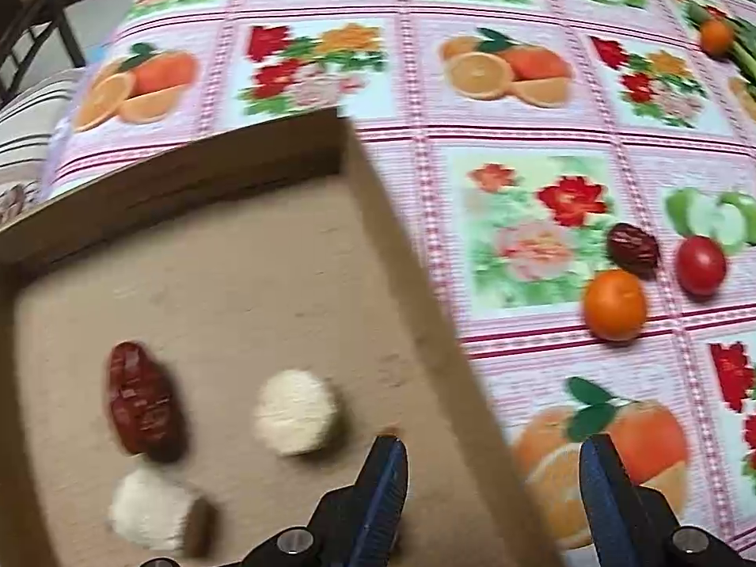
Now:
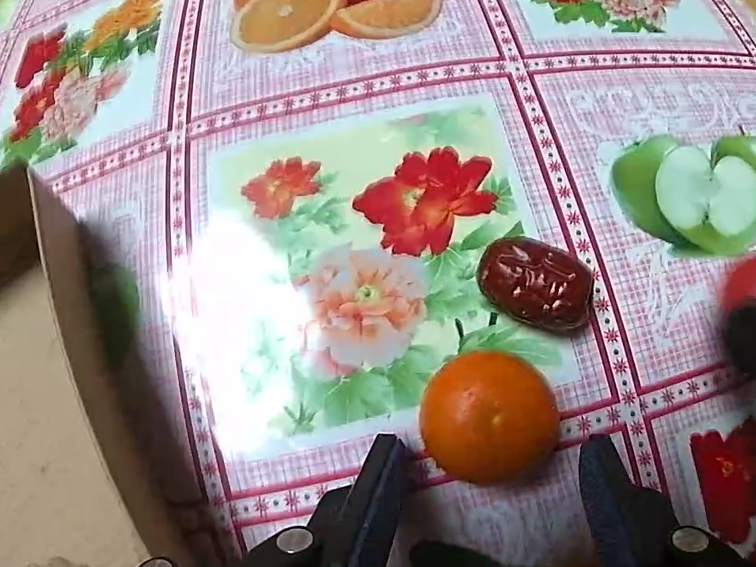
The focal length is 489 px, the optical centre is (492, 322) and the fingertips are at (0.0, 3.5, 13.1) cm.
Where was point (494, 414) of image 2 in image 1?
[625, 296]
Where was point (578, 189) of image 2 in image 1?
[648, 209]
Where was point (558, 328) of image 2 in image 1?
[644, 273]
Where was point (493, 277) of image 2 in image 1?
[612, 242]
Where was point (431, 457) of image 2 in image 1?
[582, 327]
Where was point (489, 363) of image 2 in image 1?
[621, 275]
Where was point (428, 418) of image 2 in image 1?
[588, 300]
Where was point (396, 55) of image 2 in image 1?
[549, 119]
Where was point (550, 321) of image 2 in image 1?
[641, 268]
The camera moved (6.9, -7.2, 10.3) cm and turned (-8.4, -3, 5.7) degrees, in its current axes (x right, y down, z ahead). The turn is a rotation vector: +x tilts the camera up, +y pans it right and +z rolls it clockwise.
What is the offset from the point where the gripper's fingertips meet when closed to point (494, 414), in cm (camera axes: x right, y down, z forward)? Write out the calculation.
Match in image 1: (625, 296)
Lens distortion: small
With the camera's turn undone = (625, 296) rotated by (8.4, 3, -5.7) degrees = (649, 207)
Parallax in y = 207 - 414 = -207 px
Pixels from centre = 207 - 322 = -115 px
Depth = (focal length × move down - pixels from centre × move ahead) / parallax = (489 × (-7.2) - (-115) × 10.3) / (-207) = (-3520.8 - (-1184.5)) / (-207) = -2336.3 / (-207) = 11.3 cm
Right of the camera = (x - centre x) × depth / focal length = (494 - 492) × 11.3 / 489 = 0.0 cm
Down from the camera = (y - centre y) × depth / focal length = (414 - 322) × 11.3 / 489 = 2.1 cm
From the fingertips = (right, down, depth) - fingertips = (0.0, 2.1, 11.3) - (0.0, 3.5, 13.1) = (0.0, -1.4, -1.8) cm
Between the fingers? maybe
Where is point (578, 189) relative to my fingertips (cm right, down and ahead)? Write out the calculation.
Match in image 1: (648, 209)
Lens distortion: too large to triangulate
Depth ≈ 15.1 cm
Right of the camera ≈ 2.7 cm
Down from the camera ≈ -4.3 cm
From the fingertips = (right, down, depth) - fingertips = (2.7, -4.3, 15.1) - (0.0, 3.5, 13.1) = (2.7, -7.8, 2.0) cm
Between the fingers? no
